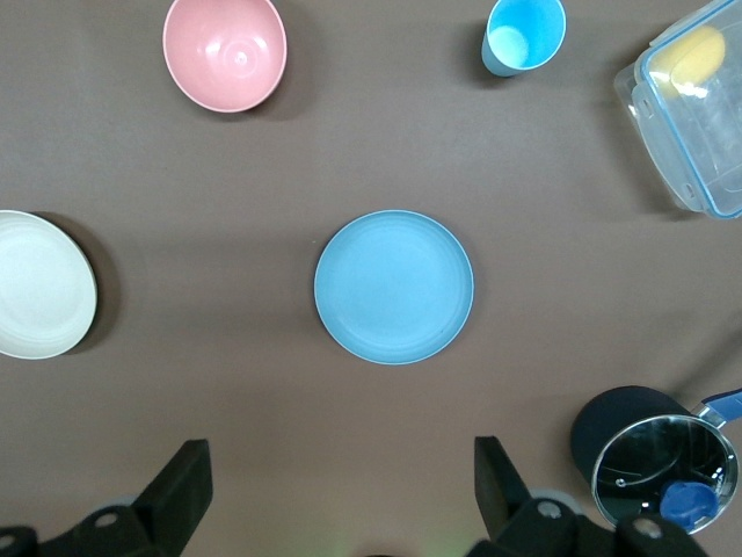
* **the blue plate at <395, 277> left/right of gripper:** right
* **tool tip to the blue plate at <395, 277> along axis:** 415 mm
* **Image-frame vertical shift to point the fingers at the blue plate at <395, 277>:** up
